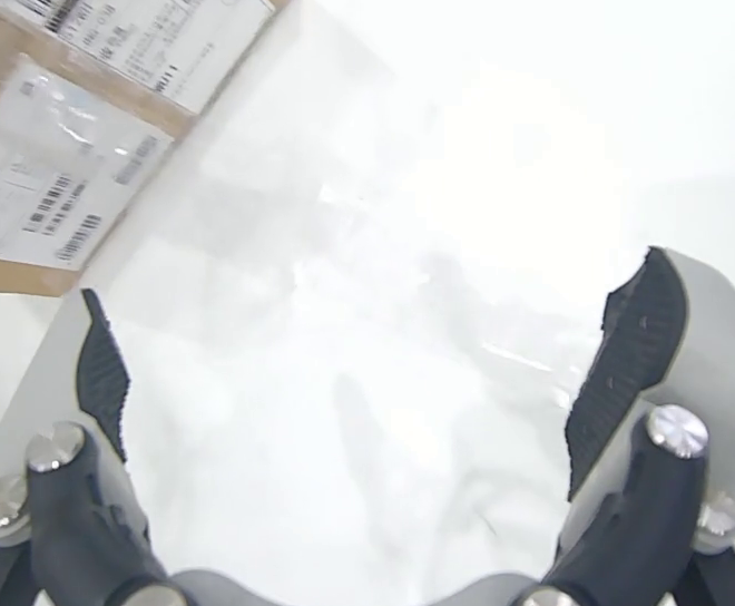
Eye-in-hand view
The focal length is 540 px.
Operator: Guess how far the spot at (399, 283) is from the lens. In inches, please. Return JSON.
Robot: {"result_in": 9.7}
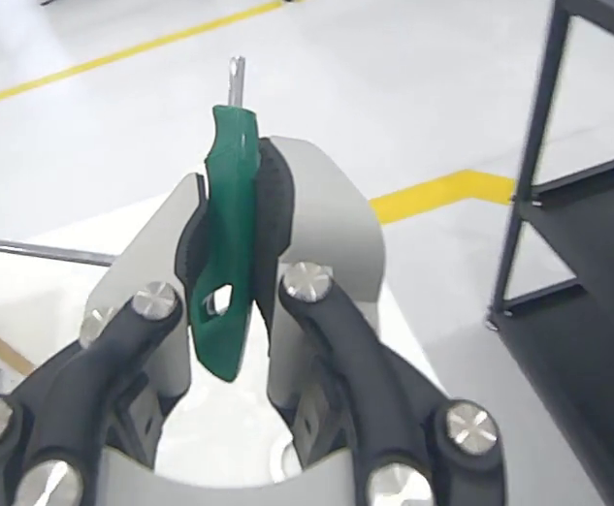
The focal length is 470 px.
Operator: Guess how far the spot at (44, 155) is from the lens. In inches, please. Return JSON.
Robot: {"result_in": 66.9}
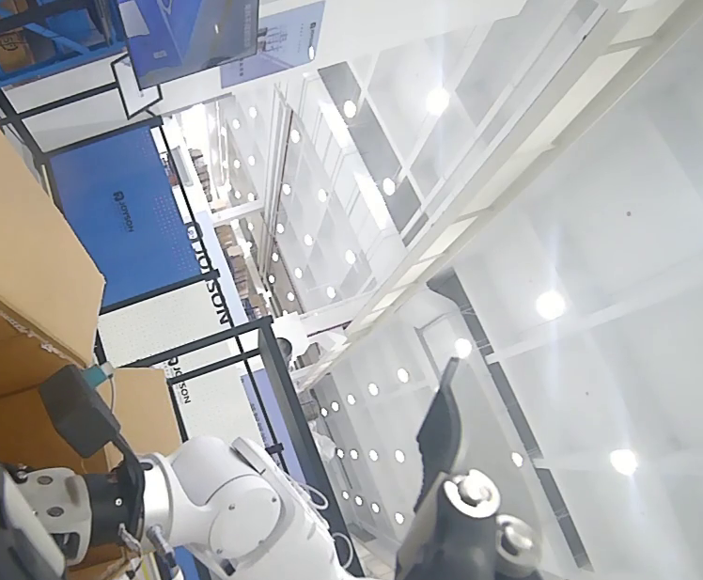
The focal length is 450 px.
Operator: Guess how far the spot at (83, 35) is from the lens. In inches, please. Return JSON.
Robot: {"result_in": 101.5}
